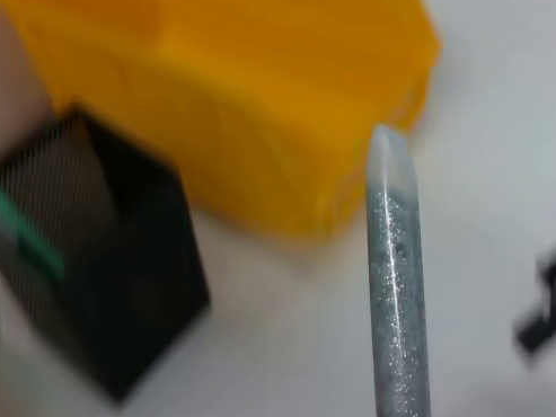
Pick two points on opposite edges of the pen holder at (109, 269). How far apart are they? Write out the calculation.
Real span ≈ 12.8 cm
Edges: (9, 155), (184, 329)
Apparent span = √((184 - 9)² + (329 - 155)²) = 247 px
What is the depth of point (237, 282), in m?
0.380
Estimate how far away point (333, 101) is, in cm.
45.6
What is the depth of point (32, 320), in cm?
35.8
